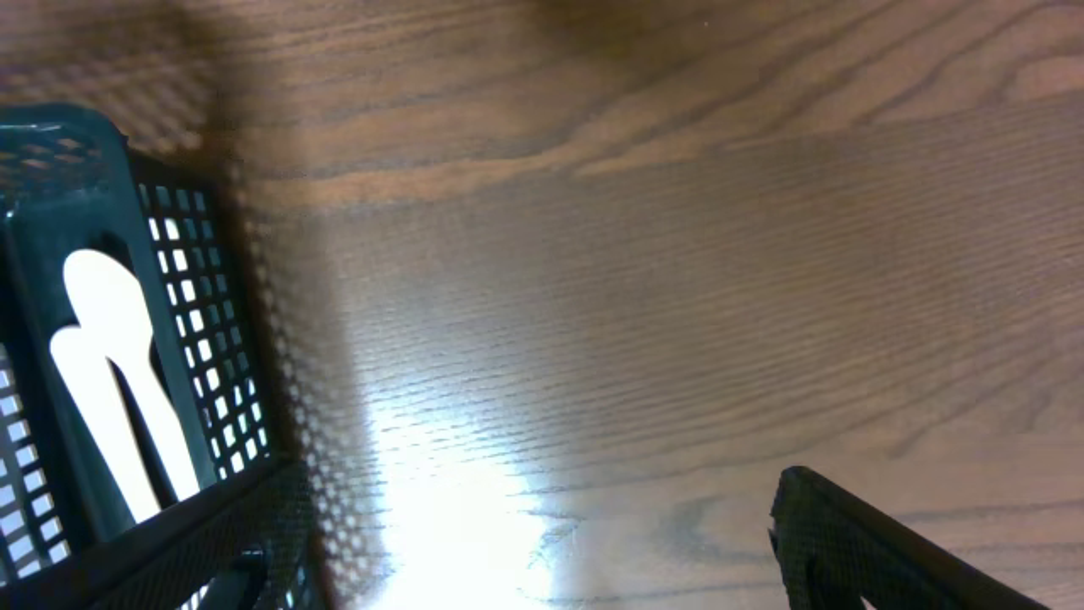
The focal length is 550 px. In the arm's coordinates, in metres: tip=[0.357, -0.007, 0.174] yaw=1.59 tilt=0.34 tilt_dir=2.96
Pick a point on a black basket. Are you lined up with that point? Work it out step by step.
Black basket: at (92, 197)
Spot straight below the gripper: (512, 335)
Offset right in the image: about -0.195 m
Offset up in the image: about 0.066 m
Image right, in the arm's axes = (cos(yaw), sin(yaw)) = (cos(1.59), sin(1.59)) = (-0.019, 1.000)
Image up, in the arm's axes = (-sin(yaw), cos(yaw)) = (-1.000, -0.019)
Move = offset right * image right + offset up * image up = -0.195 * (-0.019, 1.000) + 0.066 * (-1.000, -0.019) = (-0.062, -0.196) m
Goal = tip + move = (0.357, -0.007) + (-0.062, -0.196) = (0.295, -0.203) m
Distance to move = sqrt((-0.062)^2 + (-0.196)^2) = 0.206 m
Lined up (within 0.02 m)? 0.206 >= 0.02, so no
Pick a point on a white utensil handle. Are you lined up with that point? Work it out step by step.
White utensil handle: at (80, 361)
Spot straight below the gripper: (512, 335)
Offset right in the image: about -0.203 m
Offset up in the image: about -0.010 m
Image right, in the arm's axes = (cos(yaw), sin(yaw)) = (cos(1.59), sin(1.59)) = (-0.019, 1.000)
Image up, in the arm's axes = (-sin(yaw), cos(yaw)) = (-1.000, -0.019)
Move = offset right * image right + offset up * image up = -0.203 * (-0.019, 1.000) + (-0.010) * (-1.000, -0.019) = (0.014, -0.203) m
Goal = tip + move = (0.357, -0.007) + (0.014, -0.203) = (0.371, -0.210) m
Distance to move = sqrt(0.014^2 + (-0.203)^2) = 0.203 m
Lined up (within 0.02 m)? 0.203 >= 0.02, so no
